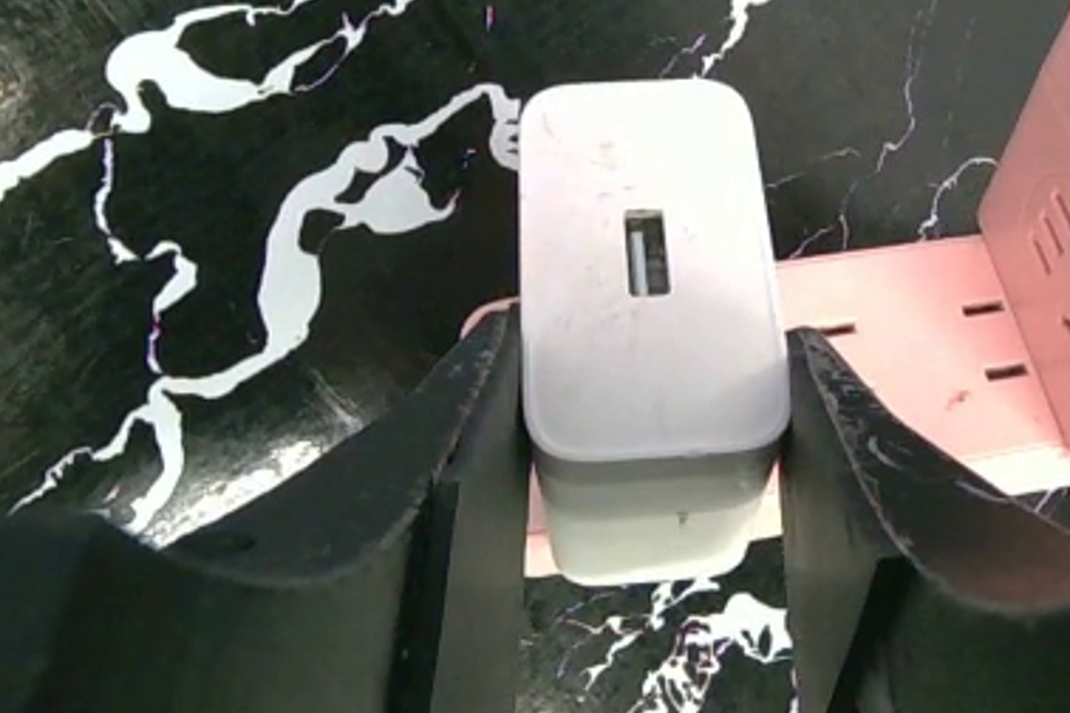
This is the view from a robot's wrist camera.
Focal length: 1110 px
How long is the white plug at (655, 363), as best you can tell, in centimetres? Approximately 6.9 centimetres.
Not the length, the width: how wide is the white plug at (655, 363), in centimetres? Approximately 3.2 centimetres.
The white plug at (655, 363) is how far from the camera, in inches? Approximately 5.2 inches.
